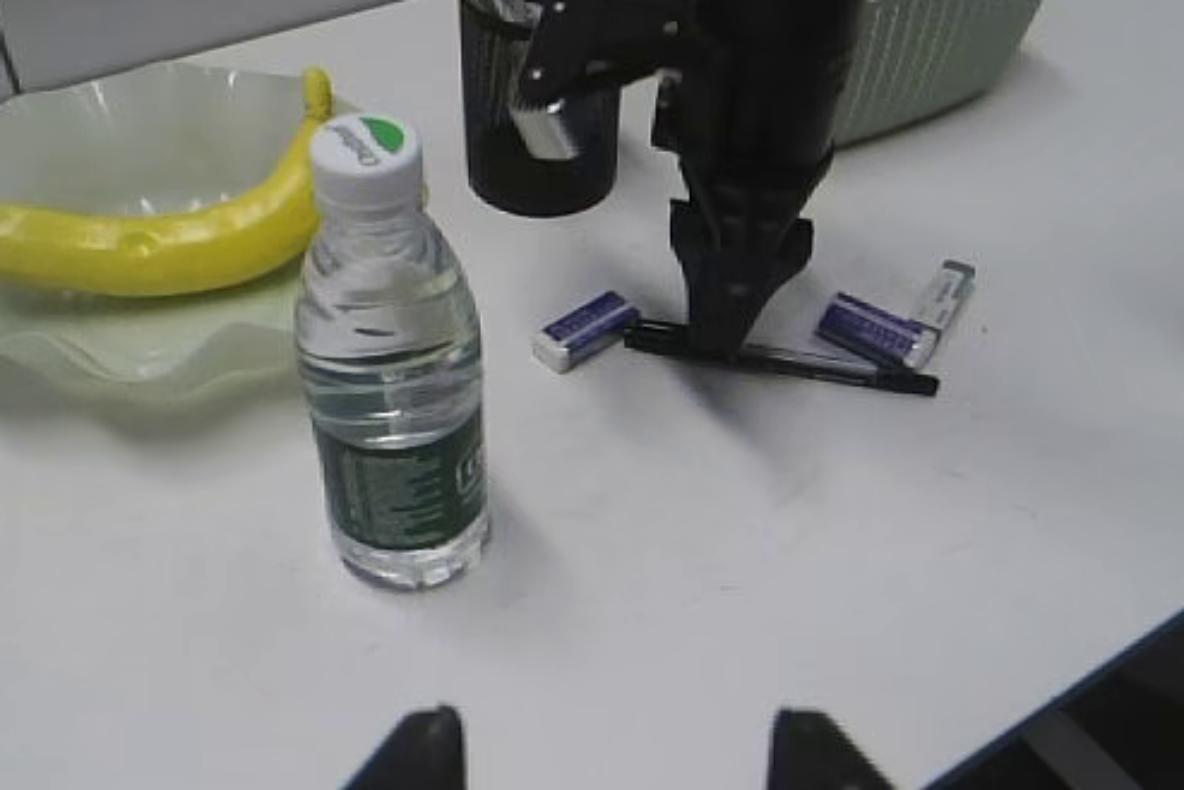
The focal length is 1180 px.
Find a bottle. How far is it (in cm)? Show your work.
Pixel: (385, 303)
Edge pixels: (299, 356), (479, 345)
Size in pixels = √((479 − 299)² + (356 − 345)²) = 180 px
Real size ≈ 5.6 cm
Depth = focal length × real size ÷ size in pixels = 1180 × 5.6 ÷ 180 = 36.7 cm
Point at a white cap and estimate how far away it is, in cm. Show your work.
Pixel: (363, 154)
Edge pixels: (311, 162), (421, 162)
Size in pixels = 421 − 311 = 110 px
Real size ≈ 3.0 cm
Depth = focal length × real size ÷ size in pixels = 1180 × 3.0 ÷ 110 = 32.2 cm
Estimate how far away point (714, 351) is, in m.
0.51
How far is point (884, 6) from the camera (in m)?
0.57
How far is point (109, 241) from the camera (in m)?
0.51
